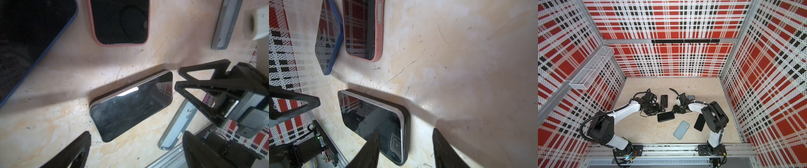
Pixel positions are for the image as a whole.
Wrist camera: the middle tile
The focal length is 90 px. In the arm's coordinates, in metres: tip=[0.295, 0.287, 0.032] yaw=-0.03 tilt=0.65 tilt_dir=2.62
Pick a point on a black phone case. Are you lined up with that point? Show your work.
Black phone case: pixel (408, 131)
Spot straight below the gripper: (414, 124)
Error right in the image ≈ -0.006 m
Error up in the image ≈ -0.008 m
Image right, in the arm's axes = (cos(yaw), sin(yaw)) = (cos(-0.03), sin(-0.03)) = (1.000, -0.030)
Image up, in the arm's axes = (-sin(yaw), cos(yaw)) = (0.030, 1.000)
Move = error right × image right + error up × image up = -0.006 × (1.000, -0.030) + (-0.008) × (0.030, 1.000) = (-0.006, -0.008) m
New position = tip + move = (0.295, 0.287) + (-0.006, -0.008) = (0.289, 0.279) m
Distance to move = √((-0.006)² + (-0.008)²) = 0.010 m
Lined up (within 0.02 m)? 0.010 < 0.02, so yes
